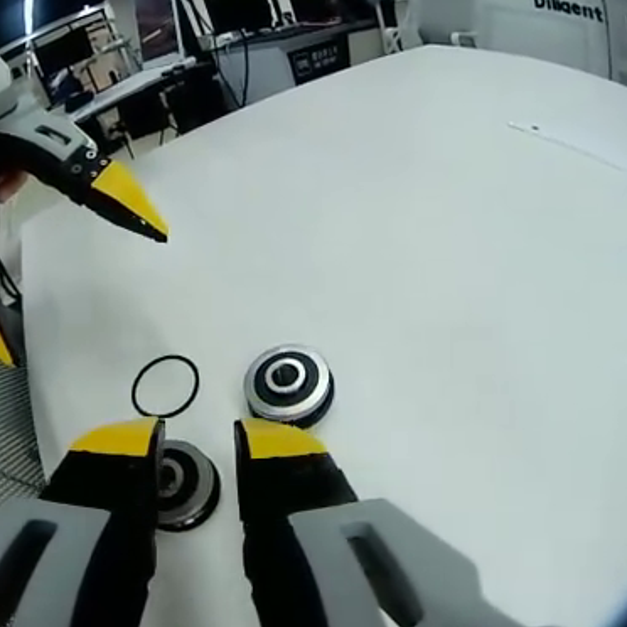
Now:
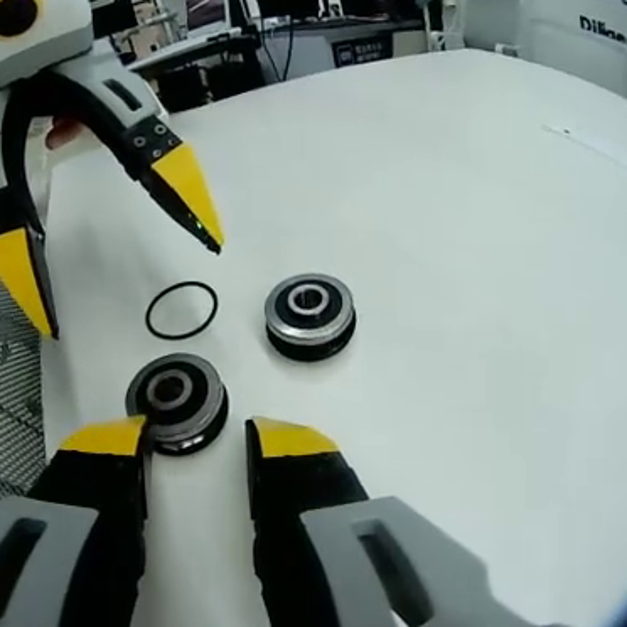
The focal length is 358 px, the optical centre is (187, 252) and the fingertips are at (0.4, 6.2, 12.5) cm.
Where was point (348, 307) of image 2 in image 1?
[325, 378]
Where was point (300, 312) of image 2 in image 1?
[279, 390]
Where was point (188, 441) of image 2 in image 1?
[185, 521]
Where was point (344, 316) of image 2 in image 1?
[322, 388]
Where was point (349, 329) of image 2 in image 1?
[329, 396]
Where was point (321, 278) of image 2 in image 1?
[295, 349]
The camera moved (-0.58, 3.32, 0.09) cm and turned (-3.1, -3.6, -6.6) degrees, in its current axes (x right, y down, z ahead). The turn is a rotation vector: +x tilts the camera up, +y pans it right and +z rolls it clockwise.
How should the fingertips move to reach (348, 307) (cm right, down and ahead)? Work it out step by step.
In image 1: (325, 378)
Lens distortion: too large to triangulate
Depth ≈ 14.6 cm
Right of the camera ≈ 7.1 cm
Down from the camera ≈ 2.4 cm
From the fingertips = (right, down, depth) - fingertips = (7.1, 2.4, 14.6) - (0.4, 6.2, 12.5) = (6.7, -3.8, 2.1) cm
Is that point where the fingertips would close? no
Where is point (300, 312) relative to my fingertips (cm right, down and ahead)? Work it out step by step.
In image 1: (279, 390)
Lens distortion: too large to triangulate
Depth ≈ 14.9 cm
Right of the camera ≈ 4.9 cm
Down from the camera ≈ 2.6 cm
From the fingertips = (right, down, depth) - fingertips = (4.9, 2.6, 14.9) - (0.4, 6.2, 12.5) = (4.5, -3.6, 2.4) cm
Is that point where the fingertips would close? no
